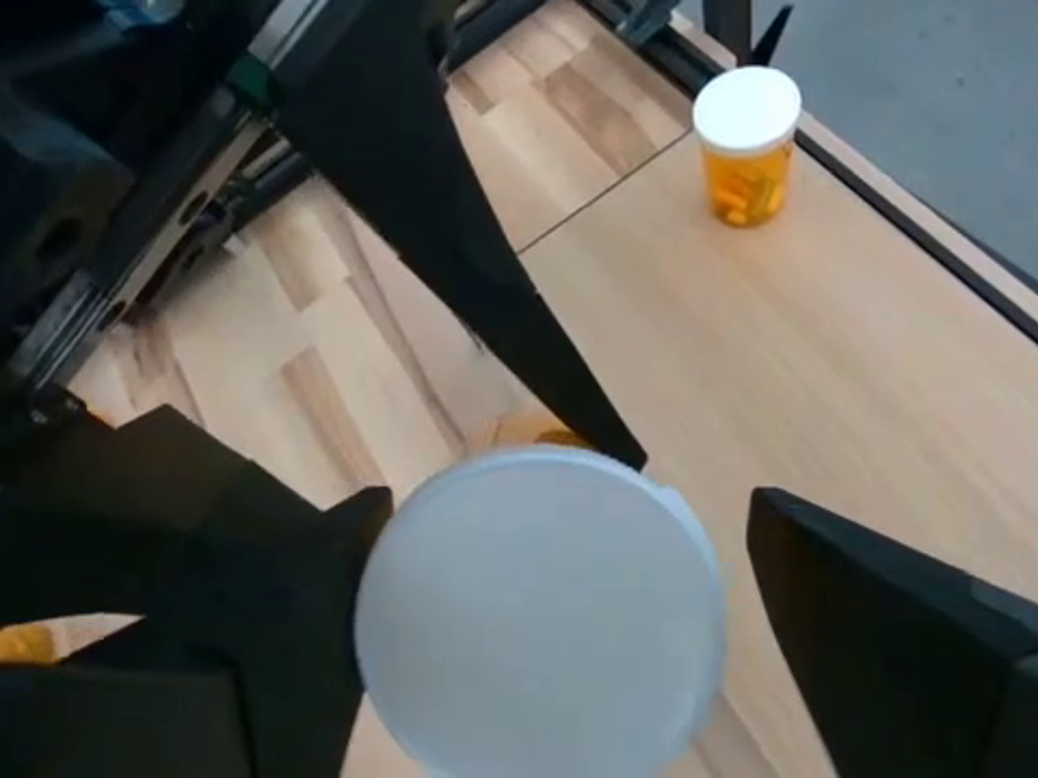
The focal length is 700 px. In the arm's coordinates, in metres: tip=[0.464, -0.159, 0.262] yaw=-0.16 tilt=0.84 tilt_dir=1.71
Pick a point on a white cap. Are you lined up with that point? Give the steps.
White cap: at (541, 604)
Spot straight below the gripper: (579, 512)
Error right in the picture ≈ 0.000 m
Error up in the picture ≈ -0.016 m
Picture right, in the arm's axes = (cos(yaw), sin(yaw)) = (cos(-0.16), sin(-0.16)) = (0.987, -0.159)
Picture up, in the arm's axes = (-sin(yaw), cos(yaw)) = (0.159, 0.987)
Move = error right · picture right + error up · picture up = 0.000 · (0.987, -0.159) + (-0.016) · (0.159, 0.987) = (-0.003, -0.016) m
Target = tip + move = (0.464, -0.159) + (-0.003, -0.016) = (0.461, -0.175) m
Length of the move = √((-0.003)² + (-0.016)²) = 0.016 m
Lined up (within 0.02 m)? 0.016 < 0.02, so yes
